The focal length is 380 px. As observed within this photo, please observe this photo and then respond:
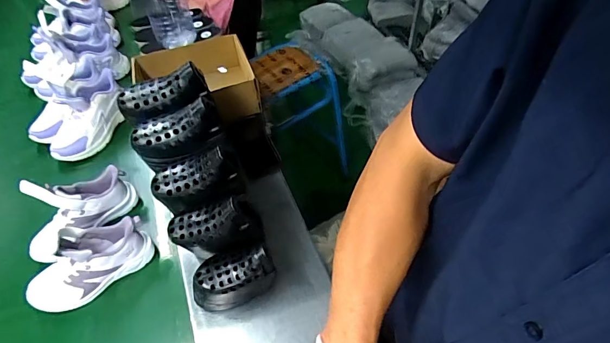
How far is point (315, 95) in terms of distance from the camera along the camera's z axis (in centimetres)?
131.3

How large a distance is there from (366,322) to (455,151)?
0.573 feet

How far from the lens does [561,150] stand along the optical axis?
211mm

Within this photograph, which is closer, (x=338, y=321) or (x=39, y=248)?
(x=338, y=321)

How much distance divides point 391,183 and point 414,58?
1.676 metres

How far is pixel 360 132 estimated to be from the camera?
1.797 m

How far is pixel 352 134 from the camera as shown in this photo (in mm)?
1786

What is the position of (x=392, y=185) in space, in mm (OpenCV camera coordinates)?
(81, 13, 354)

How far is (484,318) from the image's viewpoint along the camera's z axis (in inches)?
11.30

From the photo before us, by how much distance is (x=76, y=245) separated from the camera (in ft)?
2.145

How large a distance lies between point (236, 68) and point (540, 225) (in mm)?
937

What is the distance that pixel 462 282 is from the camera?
0.308 metres

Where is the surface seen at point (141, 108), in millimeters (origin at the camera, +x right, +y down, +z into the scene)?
(-284, -110, 658)

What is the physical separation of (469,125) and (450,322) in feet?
0.556

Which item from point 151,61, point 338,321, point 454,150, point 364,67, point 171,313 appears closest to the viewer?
point 454,150

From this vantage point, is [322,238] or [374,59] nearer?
[322,238]

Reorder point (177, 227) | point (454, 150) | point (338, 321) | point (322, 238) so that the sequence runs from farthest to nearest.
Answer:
point (322, 238) > point (177, 227) > point (338, 321) > point (454, 150)

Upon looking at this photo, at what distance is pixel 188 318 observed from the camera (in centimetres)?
64.7

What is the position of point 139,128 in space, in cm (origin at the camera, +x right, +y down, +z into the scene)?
(-27.6, -7.2, 63.0)

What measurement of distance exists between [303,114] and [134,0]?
0.750 meters

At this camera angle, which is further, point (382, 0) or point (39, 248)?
point (382, 0)

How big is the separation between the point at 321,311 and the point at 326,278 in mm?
59

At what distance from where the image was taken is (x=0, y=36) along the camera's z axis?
4.500ft
